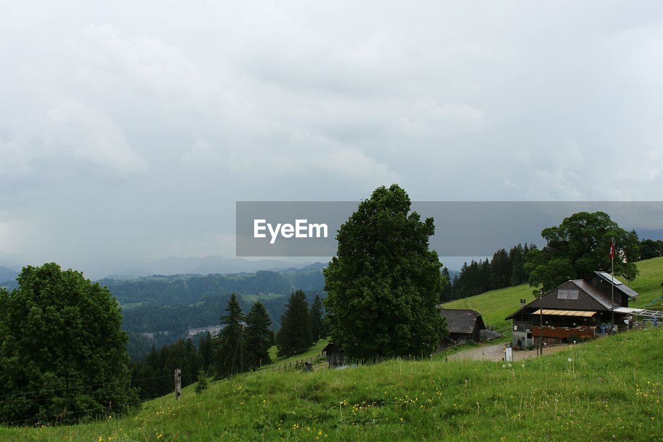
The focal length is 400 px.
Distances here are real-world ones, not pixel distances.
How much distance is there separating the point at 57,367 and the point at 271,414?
63.1 ft

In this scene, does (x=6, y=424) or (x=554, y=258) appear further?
(x=554, y=258)

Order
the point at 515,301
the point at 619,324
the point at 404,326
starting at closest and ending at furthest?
the point at 404,326 → the point at 619,324 → the point at 515,301

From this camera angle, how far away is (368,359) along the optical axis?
21.8 meters

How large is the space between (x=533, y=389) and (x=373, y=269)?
13.5m

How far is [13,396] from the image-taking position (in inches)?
882

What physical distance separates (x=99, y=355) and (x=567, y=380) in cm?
2530

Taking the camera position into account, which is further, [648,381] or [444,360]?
[444,360]

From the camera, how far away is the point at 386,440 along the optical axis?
9211 millimetres

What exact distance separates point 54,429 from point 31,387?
14295 millimetres

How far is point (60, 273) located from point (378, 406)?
2394cm

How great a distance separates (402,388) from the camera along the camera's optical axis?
1201 centimetres

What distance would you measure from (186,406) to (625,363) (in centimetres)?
1454

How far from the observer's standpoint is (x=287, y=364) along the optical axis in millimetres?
59735

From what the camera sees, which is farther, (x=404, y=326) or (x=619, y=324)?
(x=619, y=324)

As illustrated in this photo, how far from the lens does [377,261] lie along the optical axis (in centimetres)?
2428

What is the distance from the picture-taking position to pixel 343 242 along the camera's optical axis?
2495cm

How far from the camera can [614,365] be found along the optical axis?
13.2 m

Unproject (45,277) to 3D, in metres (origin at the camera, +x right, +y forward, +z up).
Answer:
(-17.75, 25.86, -3.54)

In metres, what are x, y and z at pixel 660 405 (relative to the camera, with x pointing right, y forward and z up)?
(7.92, 9.29, -4.46)

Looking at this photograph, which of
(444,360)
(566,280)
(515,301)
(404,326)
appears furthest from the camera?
(515,301)

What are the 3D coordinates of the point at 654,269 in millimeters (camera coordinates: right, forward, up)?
(59624, 71734, -8921)

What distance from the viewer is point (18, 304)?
24498 mm
